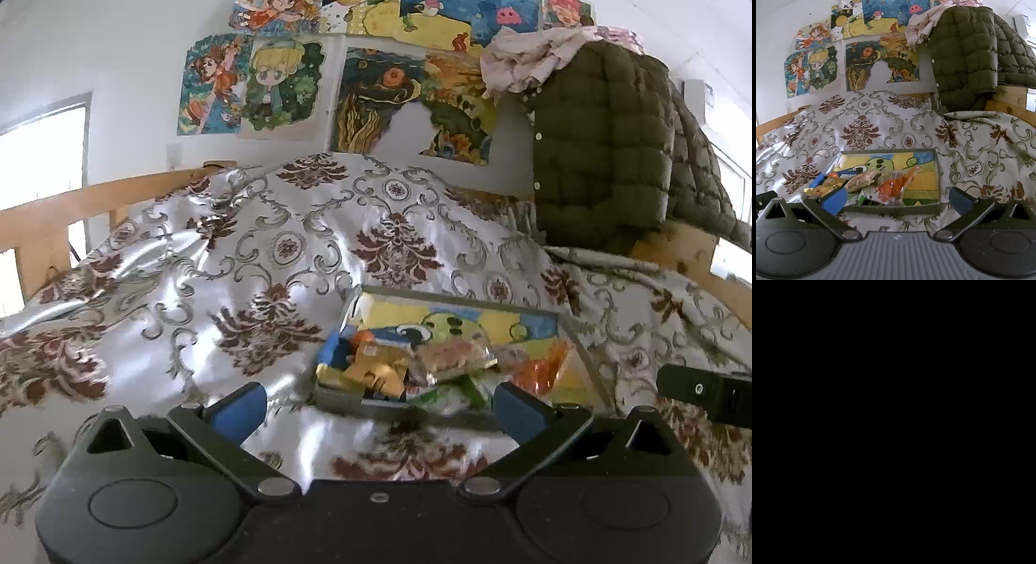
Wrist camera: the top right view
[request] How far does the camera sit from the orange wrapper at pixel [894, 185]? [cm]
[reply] The depth is 34.7 centimetres.
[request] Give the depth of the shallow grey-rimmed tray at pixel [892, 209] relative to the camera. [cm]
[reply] 31.9 centimetres, roughly.
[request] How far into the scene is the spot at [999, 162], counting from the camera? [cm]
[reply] Estimated at 35.2 centimetres.
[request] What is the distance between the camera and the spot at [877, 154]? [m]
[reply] It's 0.569 metres away.
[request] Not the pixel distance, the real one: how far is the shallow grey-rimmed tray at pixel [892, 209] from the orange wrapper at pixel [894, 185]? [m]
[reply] I get 0.055 metres.
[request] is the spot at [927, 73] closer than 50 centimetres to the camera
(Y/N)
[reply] N
